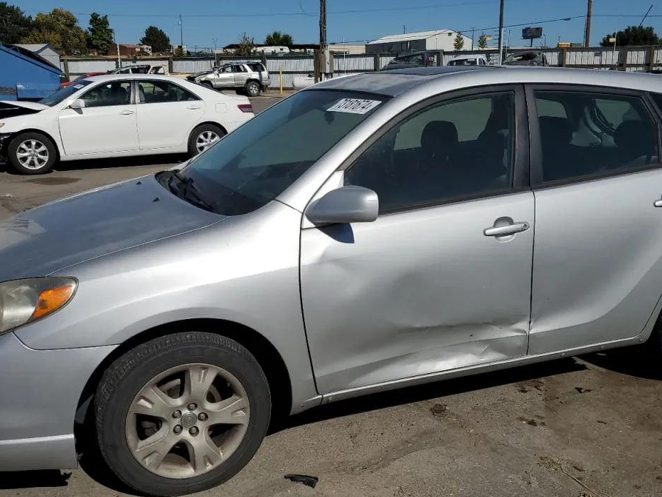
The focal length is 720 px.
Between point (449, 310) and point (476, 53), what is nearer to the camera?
point (449, 310)

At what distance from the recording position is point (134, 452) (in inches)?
112

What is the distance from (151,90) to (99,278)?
33.3 feet

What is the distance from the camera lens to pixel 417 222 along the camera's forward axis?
317cm

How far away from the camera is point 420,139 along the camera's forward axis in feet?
11.1

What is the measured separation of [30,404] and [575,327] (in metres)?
2.54

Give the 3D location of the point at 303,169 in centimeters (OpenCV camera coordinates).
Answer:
(-12, -36, 323)

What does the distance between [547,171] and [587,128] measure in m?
0.41

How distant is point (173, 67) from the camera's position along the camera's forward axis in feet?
159

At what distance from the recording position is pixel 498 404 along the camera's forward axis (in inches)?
150

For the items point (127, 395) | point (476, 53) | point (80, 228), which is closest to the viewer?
point (127, 395)

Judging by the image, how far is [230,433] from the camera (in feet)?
9.93

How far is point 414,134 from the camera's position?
3358 mm

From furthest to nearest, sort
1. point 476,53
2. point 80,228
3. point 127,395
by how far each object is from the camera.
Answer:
point 476,53
point 80,228
point 127,395

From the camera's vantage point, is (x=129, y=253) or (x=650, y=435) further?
(x=650, y=435)

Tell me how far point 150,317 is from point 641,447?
2382mm

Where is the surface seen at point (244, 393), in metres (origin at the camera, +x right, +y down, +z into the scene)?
(-0.36, 0.60, 2.95)

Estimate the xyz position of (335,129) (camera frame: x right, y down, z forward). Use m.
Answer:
(0.02, -0.57, 3.41)

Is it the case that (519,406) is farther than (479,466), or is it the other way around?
(519,406)

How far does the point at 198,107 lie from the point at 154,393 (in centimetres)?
1027

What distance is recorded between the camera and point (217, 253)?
286 cm

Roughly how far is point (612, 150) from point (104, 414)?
109 inches

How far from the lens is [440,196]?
3293 mm
